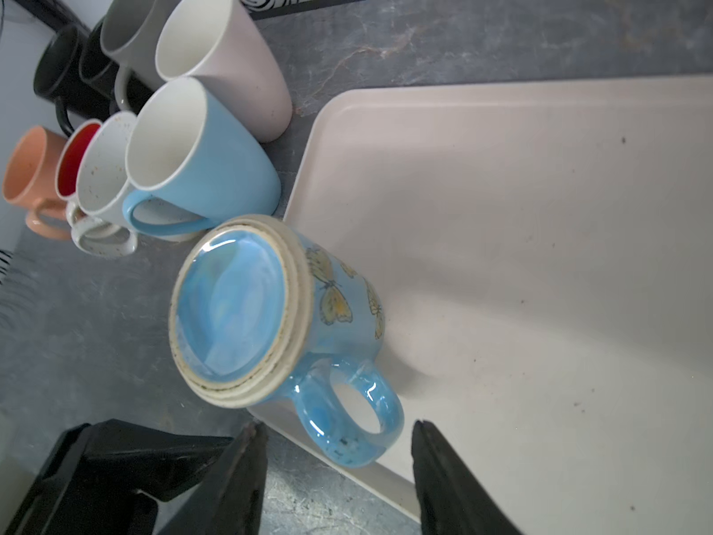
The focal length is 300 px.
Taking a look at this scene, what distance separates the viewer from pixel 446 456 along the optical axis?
76 mm

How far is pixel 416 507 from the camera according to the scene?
181mm

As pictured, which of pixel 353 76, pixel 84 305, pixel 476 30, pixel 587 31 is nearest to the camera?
pixel 587 31

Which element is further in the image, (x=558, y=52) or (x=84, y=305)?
(x=84, y=305)

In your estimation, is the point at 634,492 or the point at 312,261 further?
the point at 634,492

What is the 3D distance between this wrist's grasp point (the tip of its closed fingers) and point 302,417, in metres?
0.035

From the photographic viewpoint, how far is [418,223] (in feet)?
0.745

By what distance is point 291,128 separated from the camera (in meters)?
0.299

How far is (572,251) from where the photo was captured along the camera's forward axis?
18.9 cm

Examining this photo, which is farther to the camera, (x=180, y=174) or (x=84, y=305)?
(x=84, y=305)

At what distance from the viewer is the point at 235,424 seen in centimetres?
25.0

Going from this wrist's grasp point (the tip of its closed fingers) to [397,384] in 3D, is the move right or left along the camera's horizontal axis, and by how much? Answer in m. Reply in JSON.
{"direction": "right", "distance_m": 0.035}

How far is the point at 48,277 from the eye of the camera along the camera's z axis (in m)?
0.417

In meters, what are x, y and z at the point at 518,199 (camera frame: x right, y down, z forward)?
(0.107, -0.042, 0.206)

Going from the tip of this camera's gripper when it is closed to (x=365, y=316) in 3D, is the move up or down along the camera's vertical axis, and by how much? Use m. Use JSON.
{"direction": "up", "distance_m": 0.024}

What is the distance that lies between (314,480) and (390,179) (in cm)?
22.1

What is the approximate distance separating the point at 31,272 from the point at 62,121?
27.4cm

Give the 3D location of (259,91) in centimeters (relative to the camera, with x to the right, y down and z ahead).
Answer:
(-8.3, -13.9, 24.6)

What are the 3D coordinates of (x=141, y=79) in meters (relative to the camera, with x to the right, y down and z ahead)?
(-0.194, -0.159, 0.257)

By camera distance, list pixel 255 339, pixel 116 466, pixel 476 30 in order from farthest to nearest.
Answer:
pixel 476 30
pixel 116 466
pixel 255 339

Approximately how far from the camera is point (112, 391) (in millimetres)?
314

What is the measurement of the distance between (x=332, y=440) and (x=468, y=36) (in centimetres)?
29.1

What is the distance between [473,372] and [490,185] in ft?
0.389

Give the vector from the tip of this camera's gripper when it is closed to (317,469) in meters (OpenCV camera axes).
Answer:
(-0.022, 0.088, 0.124)

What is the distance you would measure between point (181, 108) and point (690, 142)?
0.328 metres

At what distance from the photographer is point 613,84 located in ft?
0.638

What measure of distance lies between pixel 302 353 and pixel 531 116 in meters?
0.215
